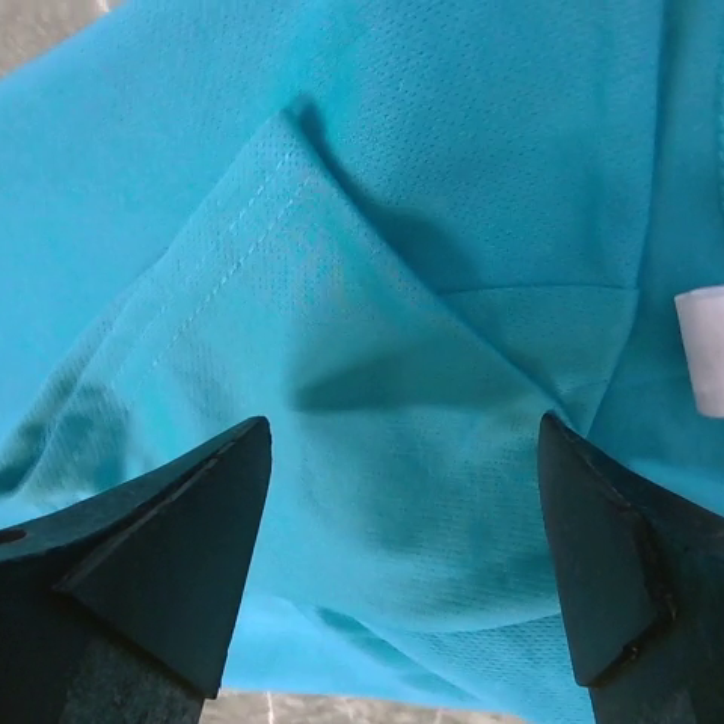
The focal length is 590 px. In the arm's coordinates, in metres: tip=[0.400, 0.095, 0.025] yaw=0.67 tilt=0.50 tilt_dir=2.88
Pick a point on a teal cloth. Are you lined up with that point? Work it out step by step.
Teal cloth: pixel (398, 230)
Spot straight below the gripper: (406, 424)
Gap right in the image ≈ -0.002 m
Gap up in the image ≈ 0.049 m
Image right, in the arm's axes = (cos(yaw), sin(yaw)) = (cos(0.67), sin(0.67)) = (0.784, 0.621)
Image up, in the arm's axes = (-sin(yaw), cos(yaw)) = (-0.621, 0.784)
Move = gap right × image right + gap up × image up = -0.002 × (0.784, 0.621) + 0.049 × (-0.621, 0.784) = (-0.032, 0.037) m
New position = tip + move = (0.400, 0.095) + (-0.032, 0.037) = (0.368, 0.132) m
Length of the move = √((-0.032)² + 0.037²) = 0.049 m
Lined up (within 0.02 m)? 0.049 ≥ 0.02, so no
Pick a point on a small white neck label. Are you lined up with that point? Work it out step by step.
Small white neck label: pixel (723, 376)
Spot straight below the gripper: (406, 424)
Gap right in the image ≈ 0.071 m
Gap up in the image ≈ 0.023 m
Image right, in the arm's axes = (cos(yaw), sin(yaw)) = (cos(0.67), sin(0.67)) = (0.784, 0.621)
Image up, in the arm's axes = (-sin(yaw), cos(yaw)) = (-0.621, 0.784)
Move = gap right × image right + gap up × image up = 0.071 × (0.784, 0.621) + 0.023 × (-0.621, 0.784) = (0.041, 0.062) m
New position = tip + move = (0.400, 0.095) + (0.041, 0.062) = (0.441, 0.157) m
Length of the move = √(0.041² + 0.062²) = 0.074 m
Lined up (within 0.02 m)? 0.074 ≥ 0.02, so no
